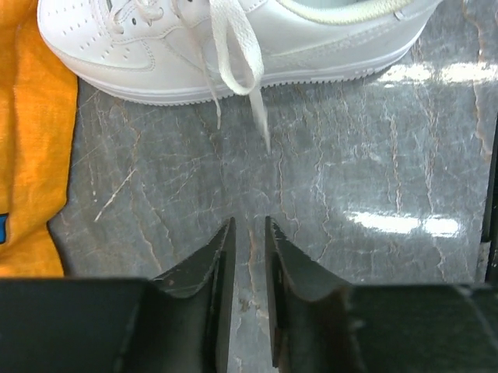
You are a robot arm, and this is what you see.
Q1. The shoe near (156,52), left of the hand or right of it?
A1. Left

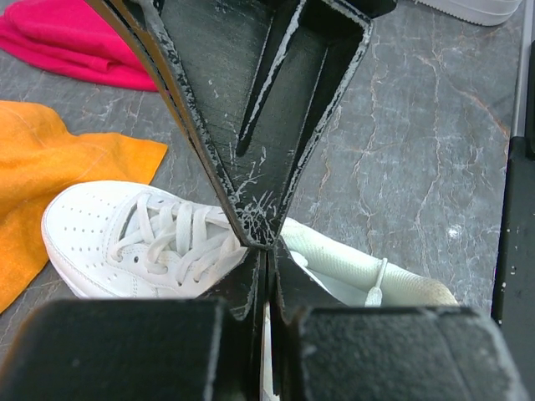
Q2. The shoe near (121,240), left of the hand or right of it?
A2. Left

